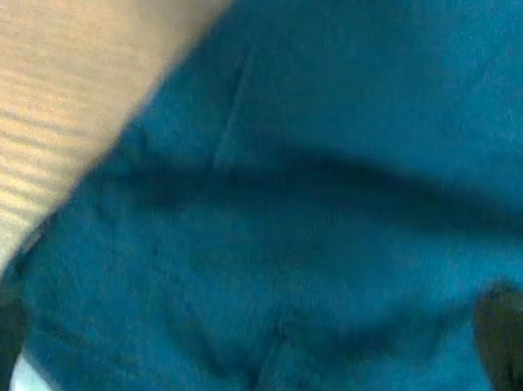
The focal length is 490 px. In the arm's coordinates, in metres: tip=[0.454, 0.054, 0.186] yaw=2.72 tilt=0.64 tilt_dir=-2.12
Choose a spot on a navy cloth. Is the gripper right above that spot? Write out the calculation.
Navy cloth: at (434, 128)
Where the gripper would land: (217, 252)
Gap right in the image ~ 0.132 m
Gap up in the image ~ 0.075 m
Image right, in the arm's axes = (cos(yaw), sin(yaw)) = (cos(2.72), sin(2.72)) = (-0.912, 0.409)
Image up, in the arm's axes = (-sin(yaw), cos(yaw)) = (-0.409, -0.912)
Move = gap right * image right + gap up * image up = 0.132 * (-0.912, 0.409) + 0.075 * (-0.409, -0.912) = (-0.151, -0.014) m
Target = tip + move = (0.454, 0.054) + (-0.151, -0.014) = (0.303, 0.040) m
Length of the move = sqrt((-0.151)**2 + (-0.014)**2) = 0.152 m
Lined up (within 0.02 m)? 0.152 >= 0.02, so no
